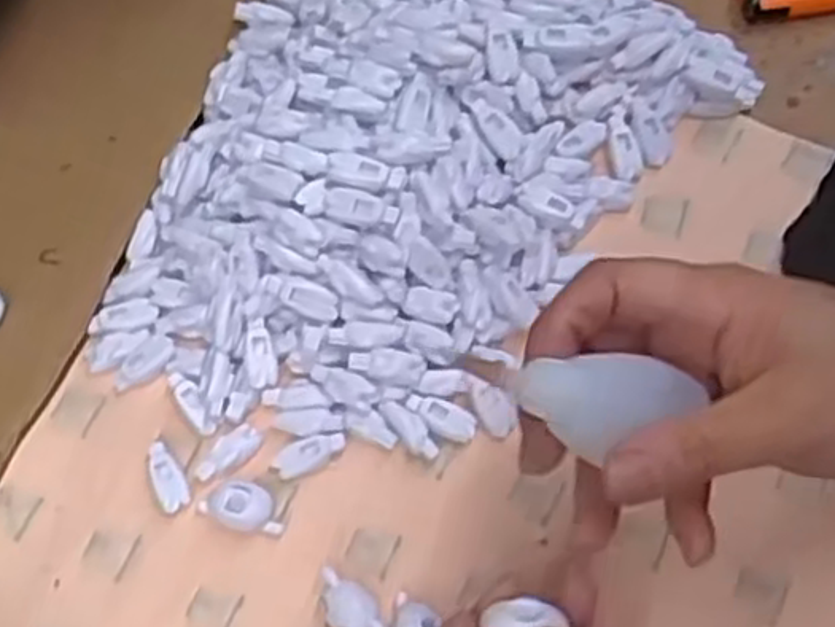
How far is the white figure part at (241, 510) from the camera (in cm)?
40.7
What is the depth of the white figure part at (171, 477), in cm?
41.8
